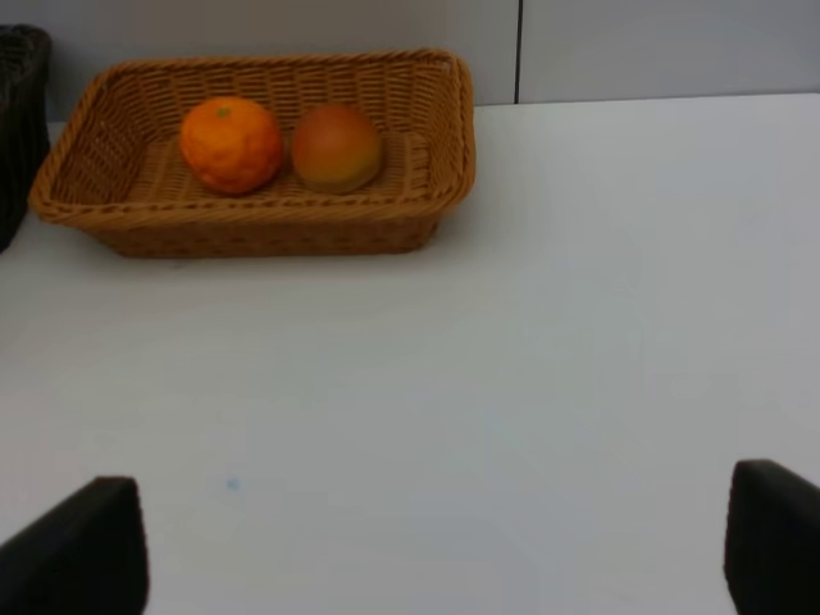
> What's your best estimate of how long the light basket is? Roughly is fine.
30 centimetres
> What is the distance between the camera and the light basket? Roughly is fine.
53 centimetres
